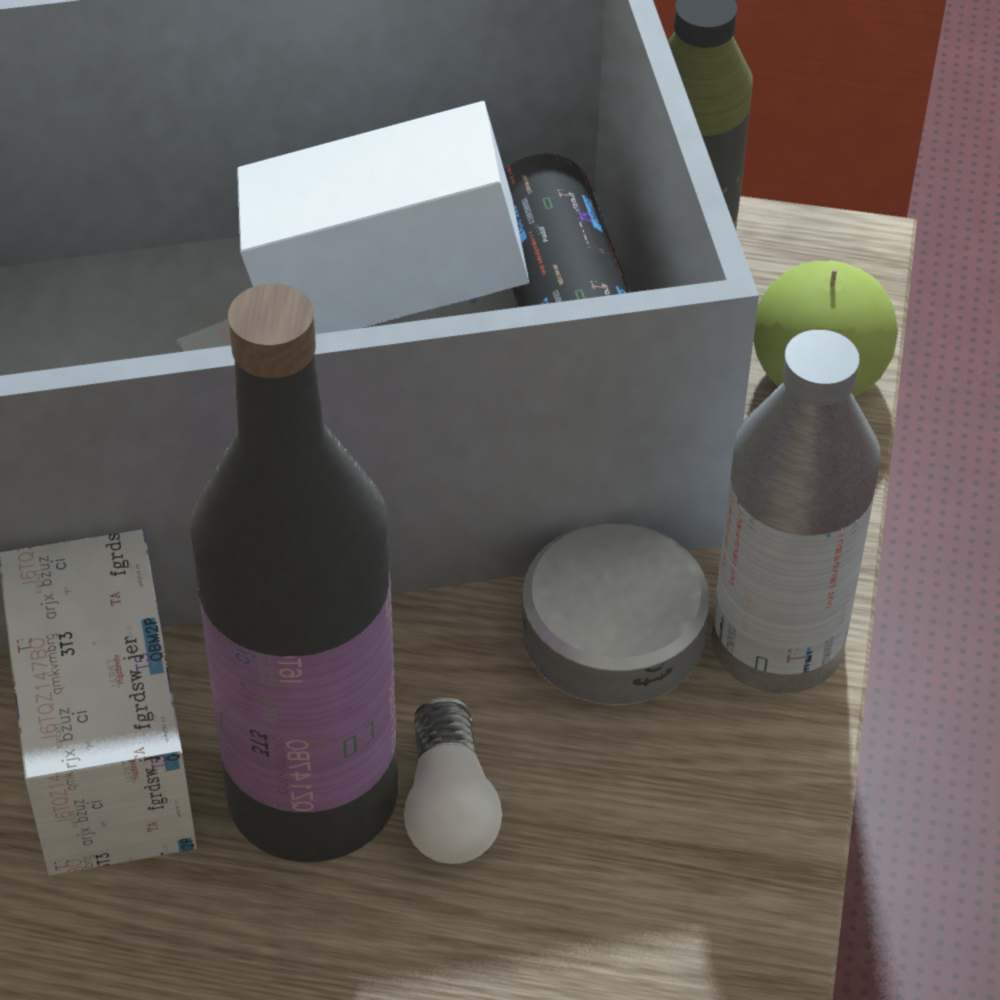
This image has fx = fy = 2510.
Checking: how far is the box located at (95, 703) from my camera right now? Round it. approx. 105 cm
Which one's further back, the can located at (614, 613) or the bottle located at (295, 603)? the can
depth from camera for the surface at (649, 648)
Round it. approx. 112 cm
I'm checking: the surface at (858, 632) further than 70 cm from the camera? (yes/no) yes
How far does the surface at (888, 438) lie from the point of view of this shot? Round it. approx. 125 cm
